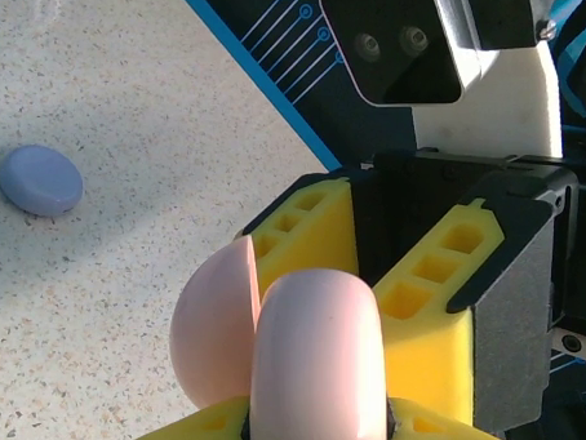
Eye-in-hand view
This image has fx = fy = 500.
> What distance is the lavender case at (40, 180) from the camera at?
I'd say 31.7 cm.
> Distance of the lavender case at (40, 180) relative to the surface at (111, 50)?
It comes to 20.9 cm.
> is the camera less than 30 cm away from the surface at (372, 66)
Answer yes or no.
yes
